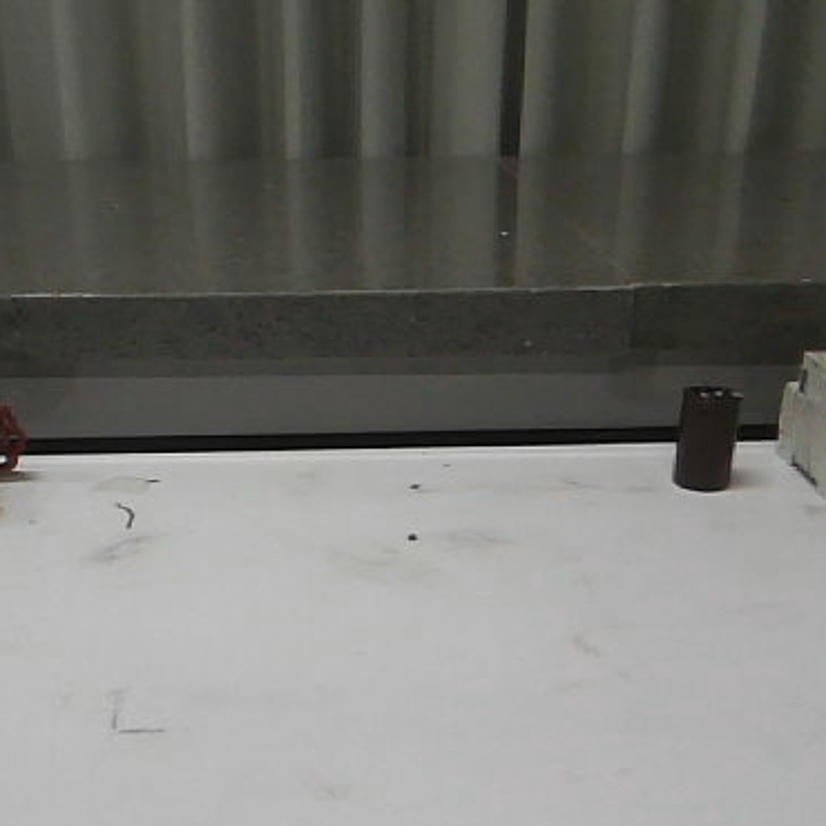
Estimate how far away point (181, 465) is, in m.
0.643
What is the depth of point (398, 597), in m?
0.497
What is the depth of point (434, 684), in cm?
43.0
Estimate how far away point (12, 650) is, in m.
0.456
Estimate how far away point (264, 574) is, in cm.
51.8
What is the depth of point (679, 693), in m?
0.422
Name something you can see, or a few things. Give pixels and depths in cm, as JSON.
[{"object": "dark brown cylindrical capacitor", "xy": [708, 418], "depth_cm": 57.5}]
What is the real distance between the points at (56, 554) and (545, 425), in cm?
29.9
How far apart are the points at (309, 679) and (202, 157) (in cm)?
92.3
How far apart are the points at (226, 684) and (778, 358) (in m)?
0.401
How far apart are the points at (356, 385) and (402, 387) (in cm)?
2.8
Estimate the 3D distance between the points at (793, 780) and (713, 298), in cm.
33.4
